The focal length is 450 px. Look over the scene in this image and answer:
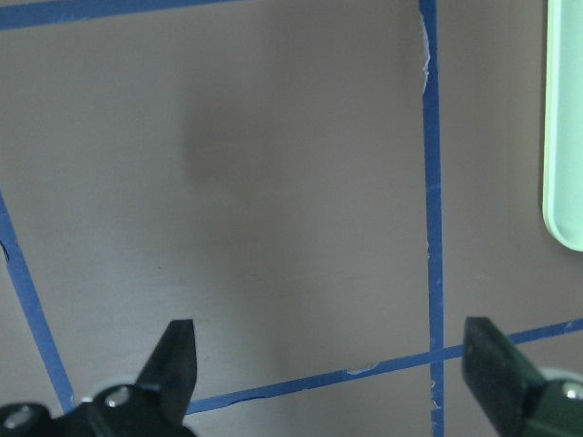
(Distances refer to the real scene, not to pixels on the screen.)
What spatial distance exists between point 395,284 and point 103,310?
178mm

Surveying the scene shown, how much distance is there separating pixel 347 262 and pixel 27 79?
0.649 ft

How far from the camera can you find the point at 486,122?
261 mm

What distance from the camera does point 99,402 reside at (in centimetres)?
9.7

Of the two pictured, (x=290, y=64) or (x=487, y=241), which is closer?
(x=290, y=64)

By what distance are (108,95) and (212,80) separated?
53 mm

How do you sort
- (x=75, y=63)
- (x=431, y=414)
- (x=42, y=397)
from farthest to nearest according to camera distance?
(x=431, y=414) > (x=42, y=397) > (x=75, y=63)

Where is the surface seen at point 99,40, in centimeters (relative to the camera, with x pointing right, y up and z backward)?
(-9.4, 8.7, -21.9)

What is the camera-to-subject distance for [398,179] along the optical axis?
10.39 inches

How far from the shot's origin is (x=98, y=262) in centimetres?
25.4

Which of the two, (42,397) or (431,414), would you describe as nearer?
(42,397)

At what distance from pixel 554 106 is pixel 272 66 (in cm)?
16.6

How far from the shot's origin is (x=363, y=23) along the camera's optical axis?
234 mm

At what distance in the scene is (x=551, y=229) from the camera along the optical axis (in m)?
0.277

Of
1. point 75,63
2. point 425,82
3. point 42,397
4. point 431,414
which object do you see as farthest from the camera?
point 431,414

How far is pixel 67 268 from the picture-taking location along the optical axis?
0.827 ft

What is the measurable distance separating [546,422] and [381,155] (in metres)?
0.189

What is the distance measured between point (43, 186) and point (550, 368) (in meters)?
0.358

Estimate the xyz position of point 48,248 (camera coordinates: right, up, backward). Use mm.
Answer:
(-134, -16, -247)

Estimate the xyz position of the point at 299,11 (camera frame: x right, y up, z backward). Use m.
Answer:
(0.004, 0.105, -0.228)

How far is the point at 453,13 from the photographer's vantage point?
23.9 cm

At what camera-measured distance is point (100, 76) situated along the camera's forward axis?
0.225m

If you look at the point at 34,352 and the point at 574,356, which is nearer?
the point at 34,352
